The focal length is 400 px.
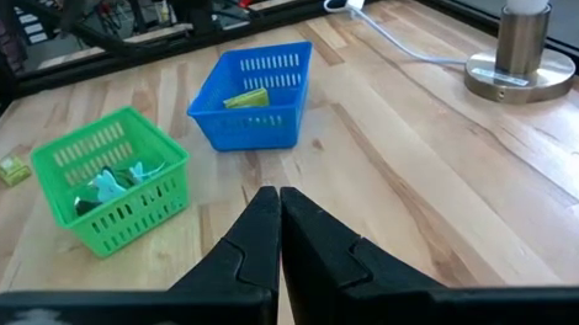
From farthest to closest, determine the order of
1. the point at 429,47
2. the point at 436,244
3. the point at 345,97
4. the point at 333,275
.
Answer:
the point at 429,47 > the point at 345,97 > the point at 436,244 > the point at 333,275

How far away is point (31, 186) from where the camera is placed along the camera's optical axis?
0.43 metres

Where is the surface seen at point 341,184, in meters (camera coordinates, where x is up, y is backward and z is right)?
(-0.019, -0.358, 0.045)

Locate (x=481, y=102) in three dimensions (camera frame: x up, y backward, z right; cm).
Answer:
(6.1, -42.0, 19.1)

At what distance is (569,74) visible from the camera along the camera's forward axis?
16.05 inches

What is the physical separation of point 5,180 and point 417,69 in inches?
19.99

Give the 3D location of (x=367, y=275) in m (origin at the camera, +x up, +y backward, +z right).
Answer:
(-0.017, -0.064, 0.012)

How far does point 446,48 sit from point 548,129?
0.20m

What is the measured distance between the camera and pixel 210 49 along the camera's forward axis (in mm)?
683

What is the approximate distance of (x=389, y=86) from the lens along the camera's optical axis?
476mm

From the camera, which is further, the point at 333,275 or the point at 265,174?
the point at 265,174

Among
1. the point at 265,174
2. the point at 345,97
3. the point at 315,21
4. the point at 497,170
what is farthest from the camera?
the point at 315,21

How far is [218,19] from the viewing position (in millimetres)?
713

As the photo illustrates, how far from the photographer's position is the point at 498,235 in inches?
11.49

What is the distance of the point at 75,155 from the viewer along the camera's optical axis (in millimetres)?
402

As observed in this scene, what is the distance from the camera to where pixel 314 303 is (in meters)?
0.08

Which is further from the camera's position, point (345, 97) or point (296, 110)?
point (345, 97)

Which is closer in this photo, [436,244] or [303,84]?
[436,244]

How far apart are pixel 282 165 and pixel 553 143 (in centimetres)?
23.1

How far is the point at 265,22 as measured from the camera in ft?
2.30

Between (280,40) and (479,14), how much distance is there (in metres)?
0.29

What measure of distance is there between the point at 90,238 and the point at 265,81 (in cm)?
28.7

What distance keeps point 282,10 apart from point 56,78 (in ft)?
1.40
